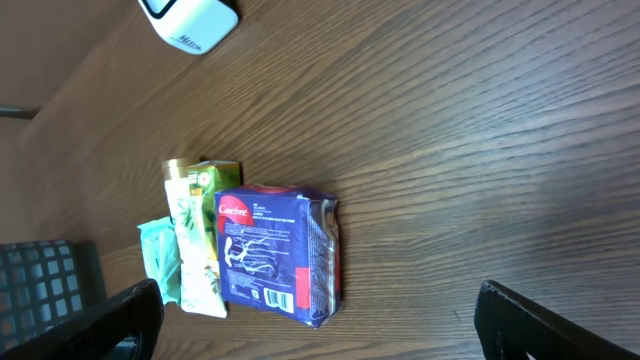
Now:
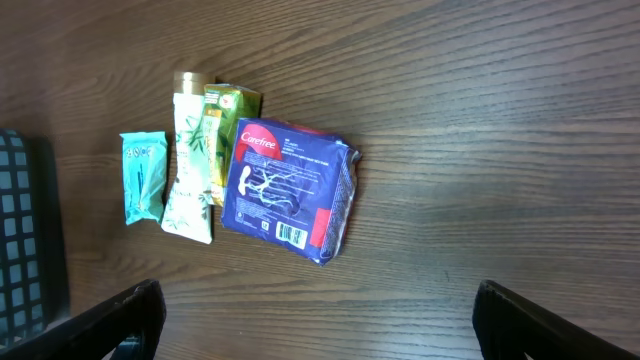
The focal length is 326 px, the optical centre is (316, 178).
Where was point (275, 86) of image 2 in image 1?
[250, 152]
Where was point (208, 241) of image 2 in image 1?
[224, 315]
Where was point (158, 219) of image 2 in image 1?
[177, 301]
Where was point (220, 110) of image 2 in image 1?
[200, 188]
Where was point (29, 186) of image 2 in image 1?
[78, 287]
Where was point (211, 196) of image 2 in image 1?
[211, 271]
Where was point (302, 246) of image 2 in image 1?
[291, 310]
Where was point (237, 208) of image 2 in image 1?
[229, 280]
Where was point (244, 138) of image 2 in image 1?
[221, 211]
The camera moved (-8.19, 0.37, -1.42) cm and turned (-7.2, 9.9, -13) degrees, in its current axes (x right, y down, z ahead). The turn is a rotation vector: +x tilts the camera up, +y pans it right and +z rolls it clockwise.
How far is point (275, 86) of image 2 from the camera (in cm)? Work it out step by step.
In image 1: (250, 152)
Lens distortion: small
Corrected for the turn = (250, 152) rotated by (7.2, -9.9, 13) degrees = (200, 86)
Shift in x = 200 - 275 = -75 px
Pixels from centre = 200 - 316 = -116 px
Depth = (focal length * move right - pixels from centre * move ahead) / shift = (326 * (-8.19) - (-116) * (-1.42)) / (-75) = (-2669.94 - 164.72) / (-75) = -2834.66 / (-75) = 37.8 cm
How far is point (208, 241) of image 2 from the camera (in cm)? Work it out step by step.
In image 1: (224, 315)
Lens distortion: small
Corrected for the turn = (224, 315) rotated by (7.2, -9.9, 13) degrees = (139, 246)
Shift in x = 139 - 208 = -69 px
Pixels from centre = 139 - 316 = -177 px
Depth = (focal length * move right - pixels from centre * move ahead) / shift = (326 * (-8.19) - (-177) * (-1.42)) / (-69) = (-2669.94 - 251.34) / (-69) = -2921.28 / (-69) = 42.3 cm
